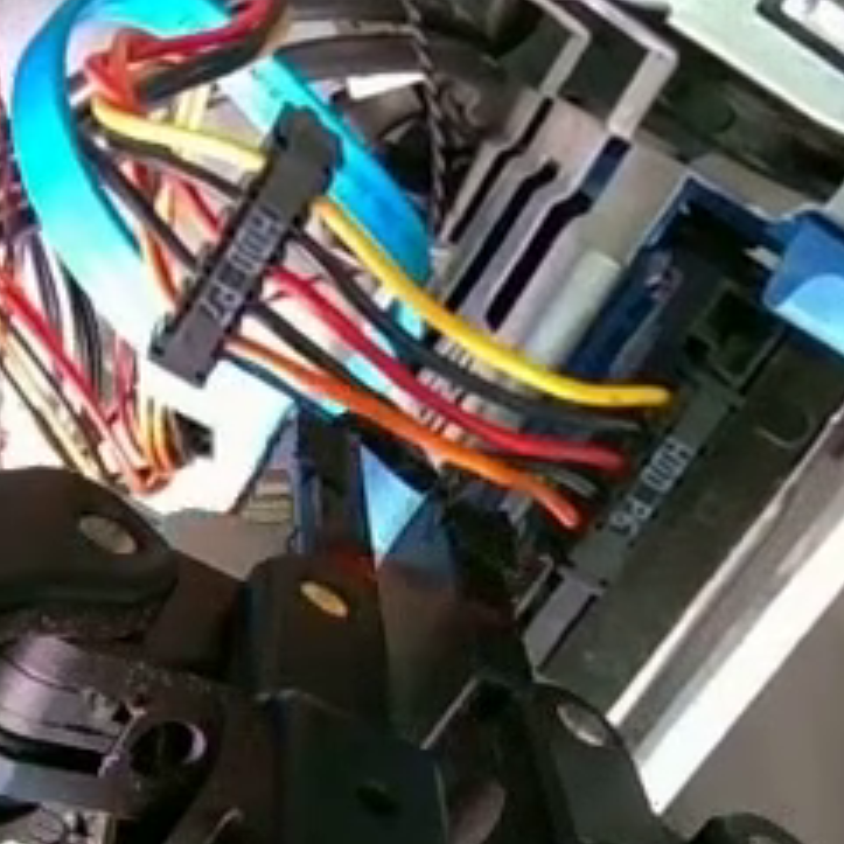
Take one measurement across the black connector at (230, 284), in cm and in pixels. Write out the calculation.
Real size ≈ 2.6 cm
Edge pixels: (179, 377), (321, 123)
Size in the image = √((321 − 179)² + (377 − 123)²) = 291 px
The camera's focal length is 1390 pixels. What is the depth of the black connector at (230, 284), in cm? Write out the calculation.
Depth = focal length × real size / size in the image = 1390 × 2.6 / 291 = 12.4 cm
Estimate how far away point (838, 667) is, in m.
0.254
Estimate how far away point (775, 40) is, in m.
0.118
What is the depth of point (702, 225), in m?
0.147
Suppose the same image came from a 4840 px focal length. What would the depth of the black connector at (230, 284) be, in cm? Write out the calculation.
Depth = focal length × real size / size in the image = 4840 × 2.6 / 291 = 43.2 cm
